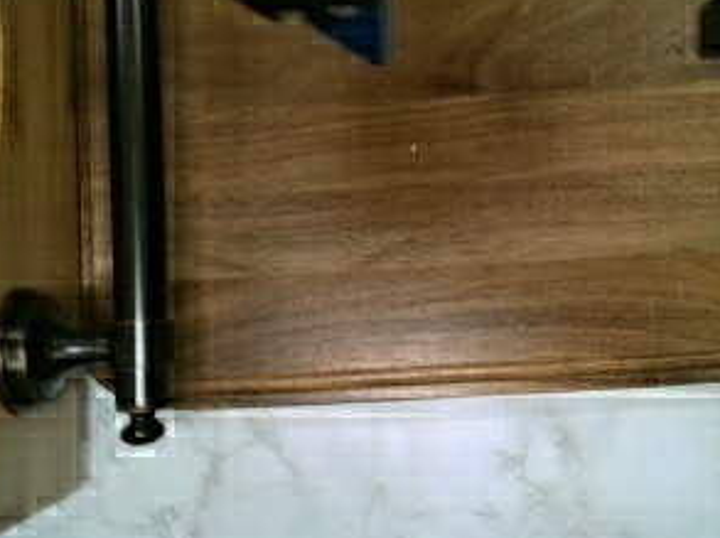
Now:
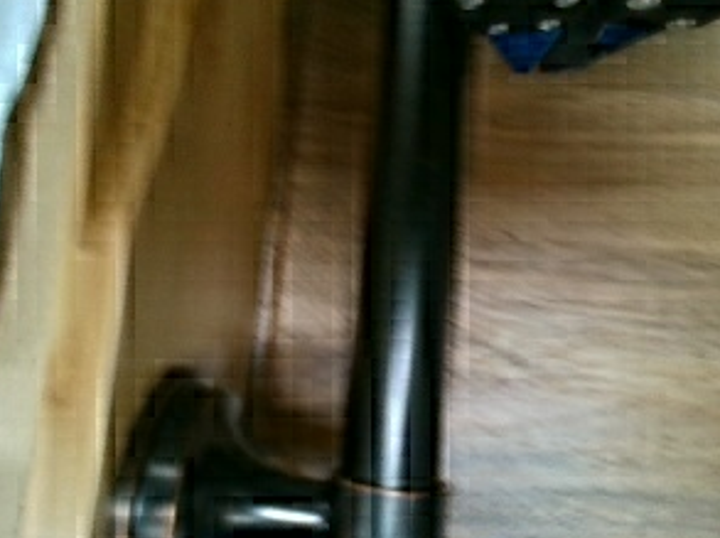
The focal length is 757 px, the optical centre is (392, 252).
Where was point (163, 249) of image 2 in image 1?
[2, 224]
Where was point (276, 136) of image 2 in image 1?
[73, 162]
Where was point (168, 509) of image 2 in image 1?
[20, 351]
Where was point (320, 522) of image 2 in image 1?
[104, 349]
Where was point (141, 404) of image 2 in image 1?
[1, 303]
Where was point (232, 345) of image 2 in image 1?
[62, 284]
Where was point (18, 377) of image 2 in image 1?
out of view
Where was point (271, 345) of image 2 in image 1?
[92, 285]
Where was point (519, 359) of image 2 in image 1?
[243, 267]
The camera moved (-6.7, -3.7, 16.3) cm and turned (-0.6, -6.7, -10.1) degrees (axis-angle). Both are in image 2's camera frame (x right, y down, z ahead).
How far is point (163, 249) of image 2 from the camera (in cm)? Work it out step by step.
Same point in image 1: (2, 224)
Lens distortion: small
With the camera's turn undone = (2, 224) rotated by (0.6, 6.7, 10.1) degrees = (118, 161)
Shift in y = 161 - 249 = -88 px
Pixels from centre = 161 - 252 = -91 px
Depth = (focal length * move down - pixels from centre * move ahead) / shift = (757 * (-3.7) - (-91) * 16.3) / (-88) = (-2800.9 - (-1483.3)) / (-88) = -1317.6 / (-88) = 15.0 cm
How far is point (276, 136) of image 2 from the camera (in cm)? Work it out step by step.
Same point in image 1: (73, 162)
Lens distortion: small
With the camera's turn undone = (73, 162) rotated by (0.6, 6.7, 10.1) degrees = (192, 113)
Shift in x = 192 - 276 = -84 px
Pixels from centre = 192 - 392 = -200 px
Depth = (focal length * move right - pixels from centre * move ahead) / shift = (757 * (-6.7) - (-200) * 16.3) / (-84) = (-5071.9 - (-3260)) / (-84) = -1811.9 / (-84) = 21.6 cm
